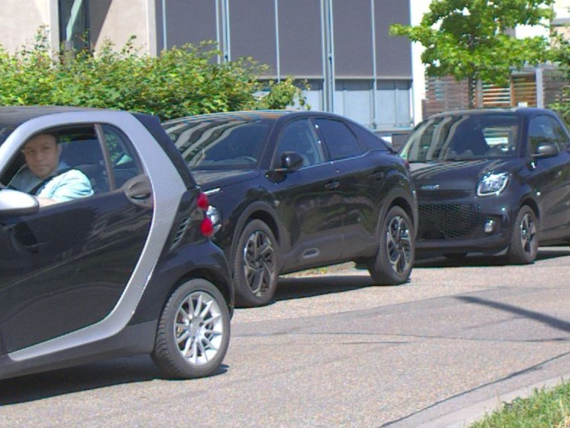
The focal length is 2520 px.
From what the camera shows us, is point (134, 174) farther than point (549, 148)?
No

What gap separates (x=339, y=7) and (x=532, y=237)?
2087cm

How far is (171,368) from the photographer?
13.7 m

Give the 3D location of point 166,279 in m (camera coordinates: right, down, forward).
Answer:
(-0.65, 0.36, 13.87)

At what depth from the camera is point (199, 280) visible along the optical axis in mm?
13944

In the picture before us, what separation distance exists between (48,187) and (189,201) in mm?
1235

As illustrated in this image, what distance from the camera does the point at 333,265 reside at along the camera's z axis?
72.8 ft

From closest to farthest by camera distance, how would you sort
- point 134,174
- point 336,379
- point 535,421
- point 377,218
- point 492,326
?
point 535,421
point 336,379
point 134,174
point 492,326
point 377,218

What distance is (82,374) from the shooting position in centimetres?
1346

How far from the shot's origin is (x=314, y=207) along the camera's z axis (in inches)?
782

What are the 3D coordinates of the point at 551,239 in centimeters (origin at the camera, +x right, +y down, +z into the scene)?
(257, 24, 2456)

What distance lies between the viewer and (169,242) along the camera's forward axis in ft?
45.5

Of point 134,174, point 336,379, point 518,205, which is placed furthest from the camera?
point 518,205

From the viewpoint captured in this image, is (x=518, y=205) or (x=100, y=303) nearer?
(x=100, y=303)

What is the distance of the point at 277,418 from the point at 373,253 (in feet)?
41.0

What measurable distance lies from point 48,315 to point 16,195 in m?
0.71

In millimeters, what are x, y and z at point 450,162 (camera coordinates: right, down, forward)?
(1602, -491, 24441)

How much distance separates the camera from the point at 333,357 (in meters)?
14.0

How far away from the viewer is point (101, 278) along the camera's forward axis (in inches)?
523

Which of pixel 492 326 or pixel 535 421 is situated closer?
pixel 535 421

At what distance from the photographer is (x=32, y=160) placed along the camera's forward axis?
13.5 metres

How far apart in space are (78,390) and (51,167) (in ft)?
3.85

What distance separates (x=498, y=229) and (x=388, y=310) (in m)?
7.73
